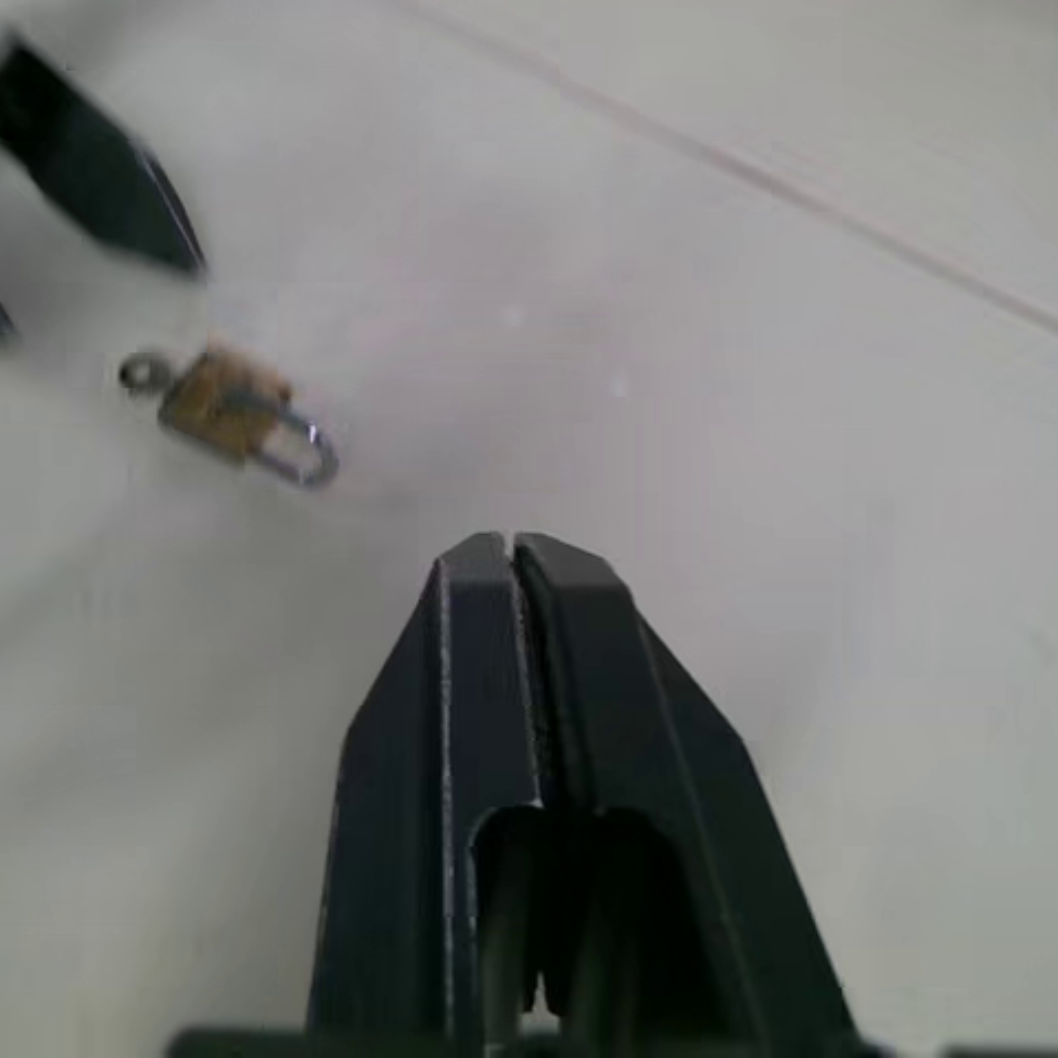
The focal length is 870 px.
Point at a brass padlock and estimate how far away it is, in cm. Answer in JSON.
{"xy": [230, 402], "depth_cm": 20.8}
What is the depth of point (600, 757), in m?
0.062
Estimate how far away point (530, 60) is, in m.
0.300
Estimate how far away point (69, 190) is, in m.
0.211
